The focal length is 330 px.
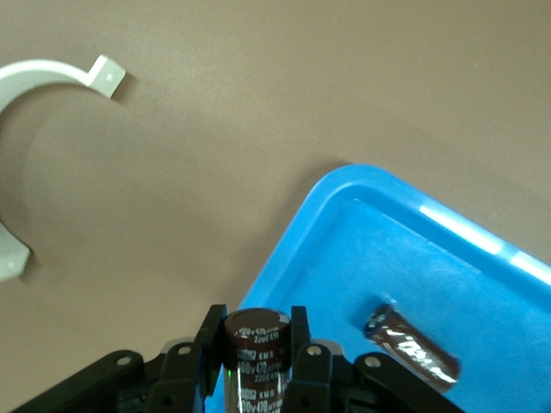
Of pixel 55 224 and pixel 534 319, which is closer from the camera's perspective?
pixel 534 319

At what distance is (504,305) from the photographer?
23.8 centimetres

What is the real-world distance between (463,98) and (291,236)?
15.6 cm

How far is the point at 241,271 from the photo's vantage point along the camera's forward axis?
0.863 feet

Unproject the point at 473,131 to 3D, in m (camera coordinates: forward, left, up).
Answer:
(0.235, -0.139, 0.056)

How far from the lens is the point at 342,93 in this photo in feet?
0.803

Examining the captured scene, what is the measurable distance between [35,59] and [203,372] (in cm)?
29.7

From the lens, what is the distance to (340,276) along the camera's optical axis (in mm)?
251

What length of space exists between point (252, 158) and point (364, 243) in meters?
0.106

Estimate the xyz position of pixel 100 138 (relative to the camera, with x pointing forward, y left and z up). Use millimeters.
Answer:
(271, 145, 59)

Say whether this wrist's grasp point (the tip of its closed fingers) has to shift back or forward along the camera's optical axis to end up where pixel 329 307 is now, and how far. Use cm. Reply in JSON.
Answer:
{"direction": "forward", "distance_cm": 8.9}

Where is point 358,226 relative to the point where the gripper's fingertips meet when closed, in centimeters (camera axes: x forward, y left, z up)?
(8.3, -7.0, 5.0)

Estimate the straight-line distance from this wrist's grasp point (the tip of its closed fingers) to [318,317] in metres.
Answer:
0.102

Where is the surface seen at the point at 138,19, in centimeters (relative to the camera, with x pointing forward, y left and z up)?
(26.1, 11.0, 15.1)

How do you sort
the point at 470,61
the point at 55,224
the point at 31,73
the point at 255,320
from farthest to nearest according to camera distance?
the point at 55,224 → the point at 31,73 → the point at 470,61 → the point at 255,320

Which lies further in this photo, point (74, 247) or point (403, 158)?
point (74, 247)

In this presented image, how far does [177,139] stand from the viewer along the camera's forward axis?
0.263 meters

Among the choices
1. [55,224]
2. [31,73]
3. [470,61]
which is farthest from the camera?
[55,224]

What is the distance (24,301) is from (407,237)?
32.6 centimetres

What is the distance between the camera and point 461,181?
0.783 feet

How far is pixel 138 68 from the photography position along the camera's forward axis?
0.263 m

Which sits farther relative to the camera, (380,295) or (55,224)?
(55,224)

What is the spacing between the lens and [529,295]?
0.228m

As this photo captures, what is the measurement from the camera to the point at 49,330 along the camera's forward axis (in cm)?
28.8

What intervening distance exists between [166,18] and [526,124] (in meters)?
0.276

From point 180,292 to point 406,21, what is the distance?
267 millimetres

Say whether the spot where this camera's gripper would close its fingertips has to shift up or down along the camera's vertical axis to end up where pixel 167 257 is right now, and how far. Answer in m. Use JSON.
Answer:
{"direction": "up", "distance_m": 0.024}
